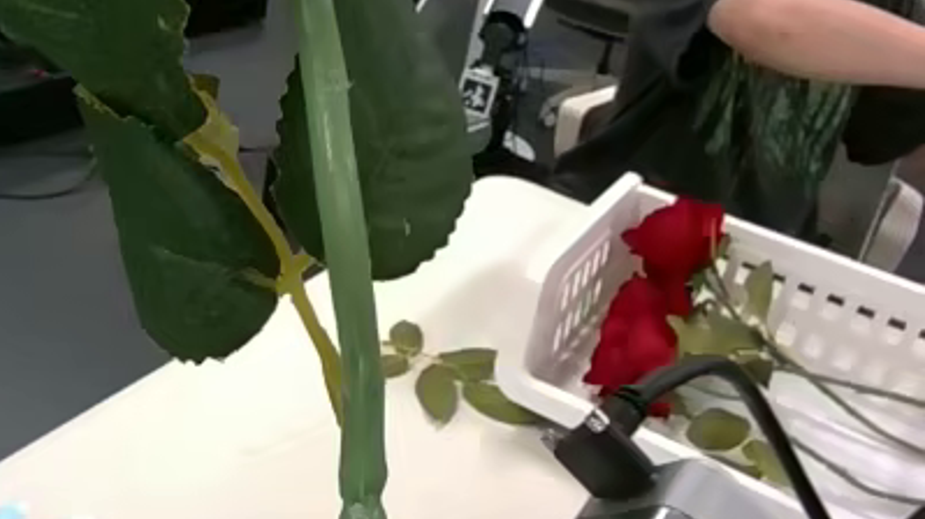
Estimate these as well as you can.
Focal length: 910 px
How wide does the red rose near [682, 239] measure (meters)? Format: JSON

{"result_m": 0.085}

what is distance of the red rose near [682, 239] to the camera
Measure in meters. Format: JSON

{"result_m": 0.790}

